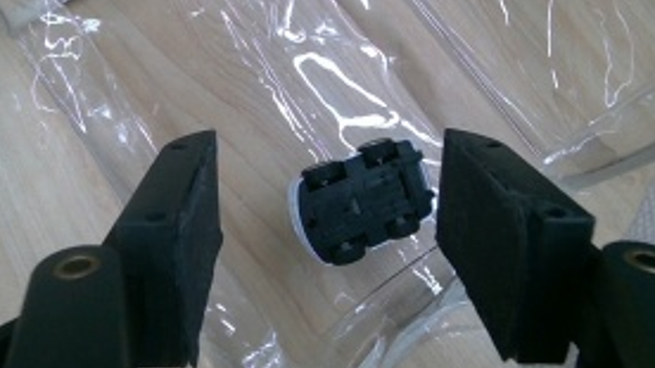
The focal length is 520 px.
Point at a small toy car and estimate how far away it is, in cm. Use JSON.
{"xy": [366, 202], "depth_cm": 21.6}
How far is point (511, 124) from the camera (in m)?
0.282
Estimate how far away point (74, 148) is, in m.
0.250
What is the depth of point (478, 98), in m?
0.283
